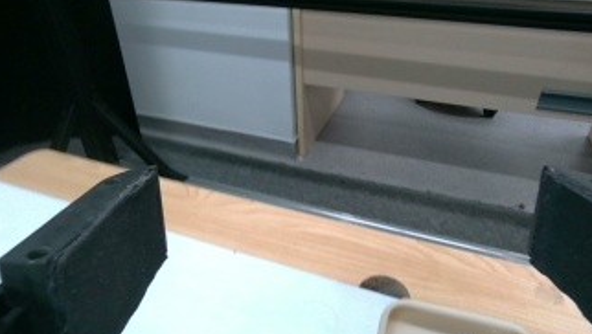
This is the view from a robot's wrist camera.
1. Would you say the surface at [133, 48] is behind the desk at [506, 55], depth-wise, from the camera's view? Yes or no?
Yes.
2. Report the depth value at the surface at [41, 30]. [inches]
Roughly 51.5 inches.
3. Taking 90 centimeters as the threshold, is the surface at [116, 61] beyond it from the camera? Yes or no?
Yes.
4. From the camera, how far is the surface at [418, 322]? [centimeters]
Roughly 22.3 centimeters.
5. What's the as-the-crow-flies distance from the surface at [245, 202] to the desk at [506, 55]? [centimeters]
Roughly 103.1 centimeters.
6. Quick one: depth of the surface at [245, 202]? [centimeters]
Roughly 49.5 centimeters.
